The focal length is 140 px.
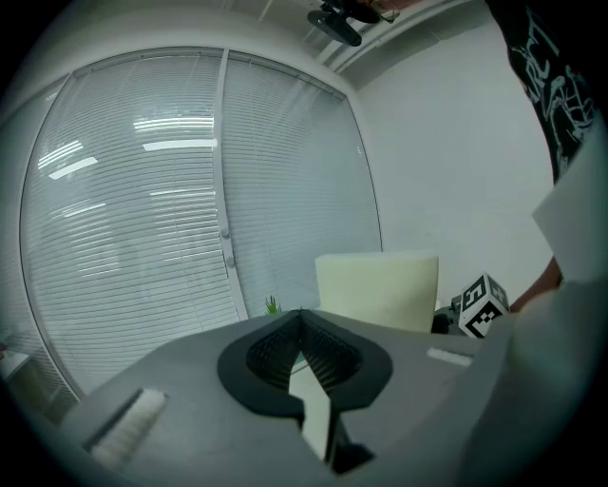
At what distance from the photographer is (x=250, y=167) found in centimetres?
55.0

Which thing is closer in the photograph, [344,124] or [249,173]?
[249,173]

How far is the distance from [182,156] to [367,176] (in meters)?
1.203

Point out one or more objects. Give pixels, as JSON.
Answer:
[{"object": "slab", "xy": [378, 288]}]

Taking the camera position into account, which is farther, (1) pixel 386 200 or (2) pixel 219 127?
(1) pixel 386 200

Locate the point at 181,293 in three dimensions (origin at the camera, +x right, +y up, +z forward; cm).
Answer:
(-43.4, -18.2, 40.0)

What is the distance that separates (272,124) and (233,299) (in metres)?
0.843

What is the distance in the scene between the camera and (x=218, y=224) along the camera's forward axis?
477mm

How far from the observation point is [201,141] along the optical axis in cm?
43.3

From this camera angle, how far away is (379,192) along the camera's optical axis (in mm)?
1113

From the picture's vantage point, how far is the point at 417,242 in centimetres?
98.2

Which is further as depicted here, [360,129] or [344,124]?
[360,129]

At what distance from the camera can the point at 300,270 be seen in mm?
671

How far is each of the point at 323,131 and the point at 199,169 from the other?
788 mm

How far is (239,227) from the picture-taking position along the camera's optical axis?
523 mm

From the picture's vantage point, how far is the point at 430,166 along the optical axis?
2.781 ft

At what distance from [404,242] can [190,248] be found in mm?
1367

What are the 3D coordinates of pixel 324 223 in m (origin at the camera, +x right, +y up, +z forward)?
(0.107, 0.103, 0.766)
